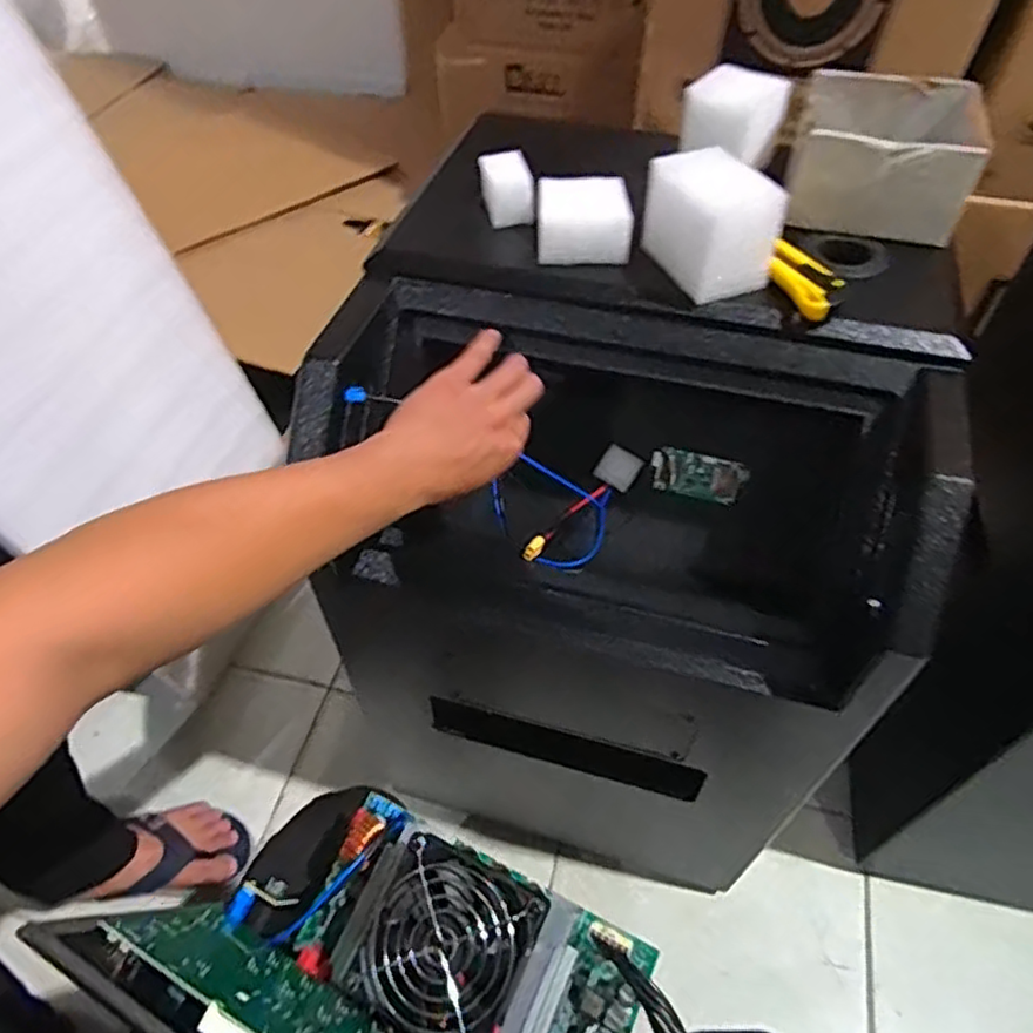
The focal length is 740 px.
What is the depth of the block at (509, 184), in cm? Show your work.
Edge pixels: (503, 151), (514, 227)
True span ≈ 6.3 cm
Apparent span = √((514 - 503)² + (227 - 151)²) = 77 px
Distance from the camera = focal length × true span / apparent span = 740 × 6.3 / 77 = 60.5 cm
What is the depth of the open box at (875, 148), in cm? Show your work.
Edge pixels: (788, 159), (989, 158)
True span ≈ 16.3 cm
Apparent span = √((989 - 788)² + (159 - 158)²) = 201 px
Distance from the camera = focal length × true span / apparent span = 740 × 16.3 / 201 = 60.0 cm
